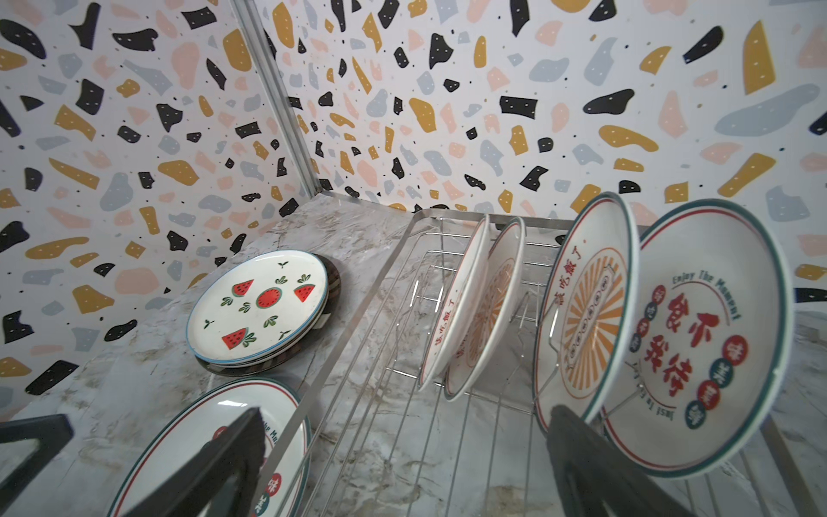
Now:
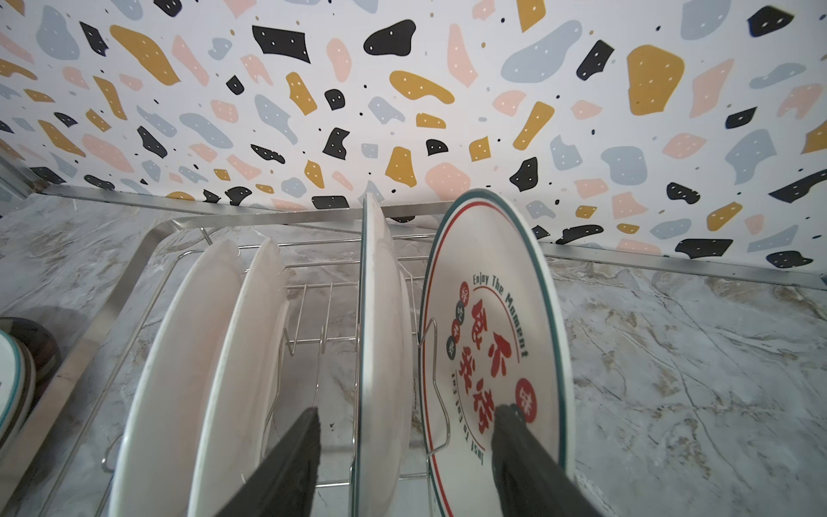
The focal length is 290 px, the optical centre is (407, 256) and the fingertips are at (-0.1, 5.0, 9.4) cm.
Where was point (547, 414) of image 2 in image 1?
[759, 355]
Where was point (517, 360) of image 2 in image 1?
[726, 324]
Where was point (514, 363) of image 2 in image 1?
[723, 327]
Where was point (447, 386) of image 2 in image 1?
[629, 374]
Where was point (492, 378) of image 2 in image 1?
[692, 348]
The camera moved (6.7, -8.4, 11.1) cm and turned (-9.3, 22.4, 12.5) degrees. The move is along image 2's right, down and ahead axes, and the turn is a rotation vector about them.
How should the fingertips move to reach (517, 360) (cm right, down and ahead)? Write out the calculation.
Same point in image 1: (726, 324)
Lens distortion: small
Corrected for the turn = (726, 324) rotated by (9.3, -22.4, -12.5) degrees = (544, 223)
Parallax in y = 223 - 360 = -137 px
Pixels from centre = 223 - 256 = -33 px
Depth = (focal length × move down - pixels from centre × move ahead) / parallax = (290 × (-8.4) - (-33) × 11.1) / (-137) = (-2436 - (-366.3)) / (-137) = -2069.7 / (-137) = 15.1 cm
Right of the camera ≈ 5.7 cm
Down from the camera ≈ 5.1 cm
From the fingertips = (right, down, depth) - fingertips = (5.7, 5.1, 15.1) - (-0.1, 5.0, 9.4) = (5.8, 0.1, 5.7) cm
Would closing now pinch that exact spot? no
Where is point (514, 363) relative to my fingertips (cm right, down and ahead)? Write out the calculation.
Same point in image 1: (723, 327)
Lens distortion: small
Corrected for the turn = (723, 327) rotated by (9.3, -22.4, -12.5) degrees = (543, 226)
Parallax in y = 226 - 363 = -137 px
Pixels from centre = 226 - 256 = -30 px
Depth = (focal length × move down - pixels from centre × move ahead) / parallax = (290 × (-8.4) - (-30) × 11.1) / (-137) = (-2436 - (-333)) / (-137) = -2103 / (-137) = 15.4 cm
Right of the camera ≈ 5.7 cm
Down from the camera ≈ 5.3 cm
From the fingertips = (right, down, depth) - fingertips = (5.7, 5.3, 15.4) - (-0.1, 5.0, 9.4) = (5.8, 0.3, 6.0) cm
Would closing now pinch that exact spot? no
